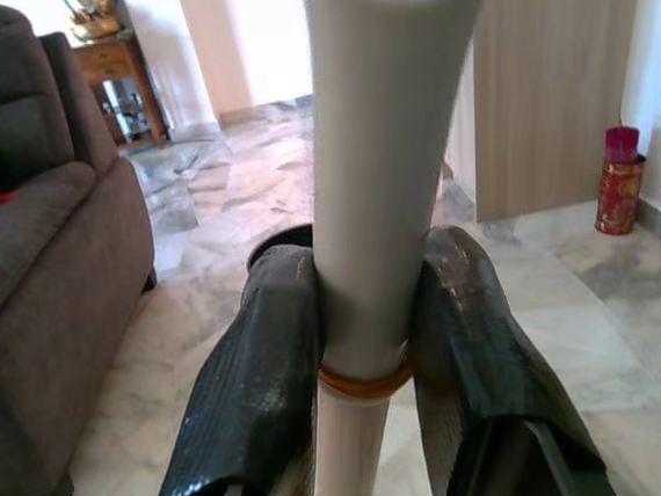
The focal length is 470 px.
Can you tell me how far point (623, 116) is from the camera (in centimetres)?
134.4

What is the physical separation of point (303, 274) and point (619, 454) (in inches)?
39.40

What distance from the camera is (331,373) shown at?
99 mm

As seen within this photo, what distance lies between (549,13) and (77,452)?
155.3 centimetres

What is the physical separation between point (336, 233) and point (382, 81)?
0.085 feet

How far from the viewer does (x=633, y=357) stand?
0.992m

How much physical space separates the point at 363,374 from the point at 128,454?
43.66 inches

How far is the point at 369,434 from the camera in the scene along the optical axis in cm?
11.7

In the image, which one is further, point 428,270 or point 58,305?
point 58,305

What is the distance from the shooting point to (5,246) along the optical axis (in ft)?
2.795

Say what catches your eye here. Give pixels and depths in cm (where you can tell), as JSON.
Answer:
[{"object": "brown sofa", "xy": [35, 264], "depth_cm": 89.3}, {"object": "small wooden side table", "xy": [128, 85]}]

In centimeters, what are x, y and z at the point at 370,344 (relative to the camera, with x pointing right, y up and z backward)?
(0.8, -1.9, -9.1)

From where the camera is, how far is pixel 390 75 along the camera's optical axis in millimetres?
60

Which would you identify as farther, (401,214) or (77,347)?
(77,347)

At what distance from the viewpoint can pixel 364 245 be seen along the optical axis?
76 mm

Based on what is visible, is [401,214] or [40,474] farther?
[40,474]

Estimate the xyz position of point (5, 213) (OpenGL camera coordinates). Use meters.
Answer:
(-0.643, 0.068, -0.924)

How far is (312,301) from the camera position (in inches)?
3.11
